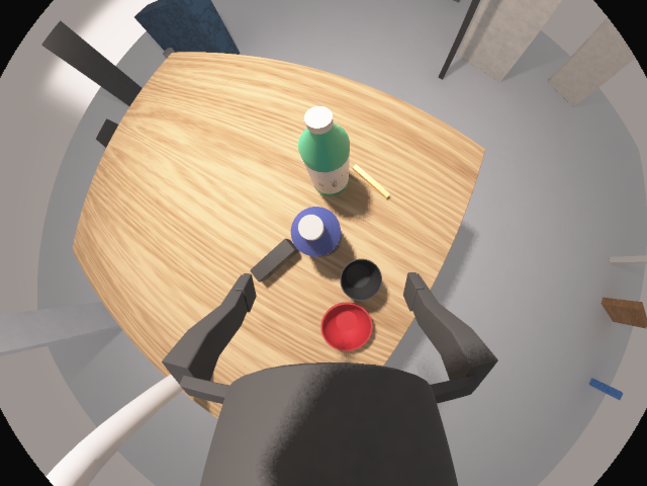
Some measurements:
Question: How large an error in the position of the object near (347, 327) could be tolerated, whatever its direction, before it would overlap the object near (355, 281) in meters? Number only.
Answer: 0.015

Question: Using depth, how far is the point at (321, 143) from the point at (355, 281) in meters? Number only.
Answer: 0.245

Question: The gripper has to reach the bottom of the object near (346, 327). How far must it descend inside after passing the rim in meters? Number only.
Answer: 0.040

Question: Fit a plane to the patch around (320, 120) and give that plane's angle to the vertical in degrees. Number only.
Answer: 89

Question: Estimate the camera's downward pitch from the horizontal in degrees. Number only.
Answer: 84

